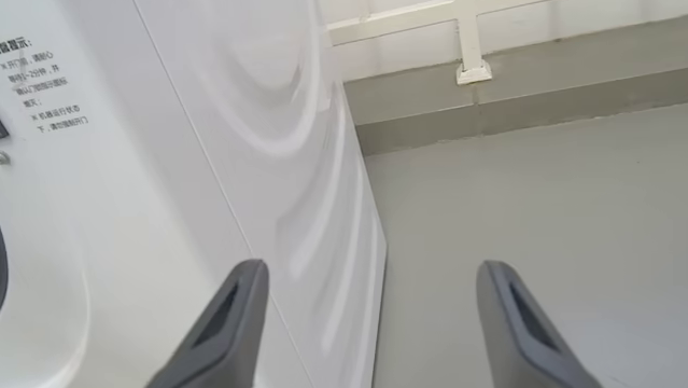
[request] Could you estimate how far the spot at (354, 188) is from the camera? Tell me briefly.
[reply] It's roughly 705 millimeters from the lens.
[request] Estimate depth: the spot at (558, 174). Tell me briefly.
[reply] Depth: 931 millimeters.
[request] Is the spot at (51, 61) or the spot at (609, 272) the nearer one? Tell me briefly.
[reply] It's the spot at (51, 61).
[request] need distance the spot at (356, 18) to the spot at (387, 277)
Tell me briefly.
[reply] 669 millimeters or so.
[request] Between the spot at (387, 277) and the spot at (356, 18), what's closest to the camera? Tell me briefly.
[reply] The spot at (387, 277), by the look of it.
